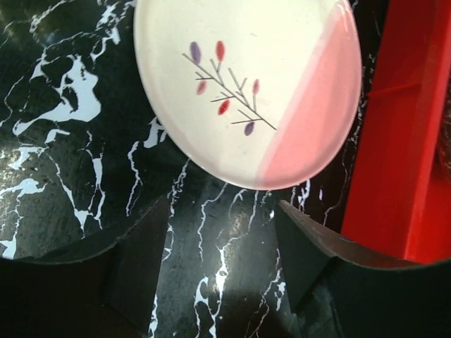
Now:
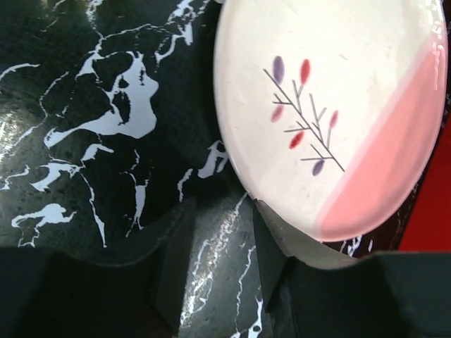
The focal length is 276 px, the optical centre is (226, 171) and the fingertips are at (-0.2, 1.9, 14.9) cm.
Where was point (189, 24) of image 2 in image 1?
[114, 27]
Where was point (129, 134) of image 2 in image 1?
[80, 118]
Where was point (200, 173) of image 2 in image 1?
[145, 144]
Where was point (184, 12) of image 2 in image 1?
[109, 19]
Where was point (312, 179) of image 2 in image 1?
[246, 139]
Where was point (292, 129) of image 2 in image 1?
[218, 99]
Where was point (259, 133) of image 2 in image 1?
[188, 105]
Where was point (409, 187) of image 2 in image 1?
[343, 137]
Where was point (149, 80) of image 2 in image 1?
[89, 75]
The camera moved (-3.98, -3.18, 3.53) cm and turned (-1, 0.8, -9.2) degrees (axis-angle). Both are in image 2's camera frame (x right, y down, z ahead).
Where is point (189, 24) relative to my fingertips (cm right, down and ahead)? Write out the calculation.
Match in image 1: (114, 27)
Lens distortion: small
Corrected for the turn = (114, 27) rotated by (1, -0.8, 9.2) degrees = (134, 3)
Shift in x = 134 - 189 = -55 px
Pixels from centre = 134 - 226 = -92 px
Depth = (focal length * move right - pixels from centre * move ahead) / shift = (276 * (-3.98) - (-92) * 3.53) / (-55) = (-1098.48 - (-324.76)) / (-55) = -773.72 / (-55) = 14.1 cm
Right of the camera = (x - centre x) * depth / focal length = (189 - 226) * 14.1 / 276 = -1.9 cm
Down from the camera = (y - centre y) * depth / focal length = (24 - 171) * 14.1 / 276 = -7.5 cm
From the fingertips = (right, down, depth) - fingertips = (-1.9, -7.5, 14.1) - (-0.2, 1.9, 14.9) = (-1.7, -9.4, -0.8) cm
Between the fingers? no
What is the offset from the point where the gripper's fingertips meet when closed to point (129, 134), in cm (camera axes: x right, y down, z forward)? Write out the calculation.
Match in image 1: (80, 118)
Lens distortion: small
Corrected for the turn = (80, 118) rotated by (1, -0.8, 9.2) degrees = (85, 89)
Shift in y = 89 - 134 = -45 px
Pixels from centre = 89 - 171 = -82 px
Depth = (focal length * move down - pixels from centre * move ahead) / shift = (276 * (-3.18) - (-82) * 3.53) / (-45) = (-877.68 - (-289.46)) / (-45) = -588.22 / (-45) = 13.1 cm
Right of the camera = (x - centre x) * depth / focal length = (129 - 226) * 13.1 / 276 = -4.6 cm
Down from the camera = (y - centre y) * depth / focal length = (134 - 171) * 13.1 / 276 = -1.8 cm
From the fingertips = (right, down, depth) - fingertips = (-4.6, -1.8, 13.1) - (-0.2, 1.9, 14.9) = (-4.4, -3.7, -1.8) cm
Between the fingers? no
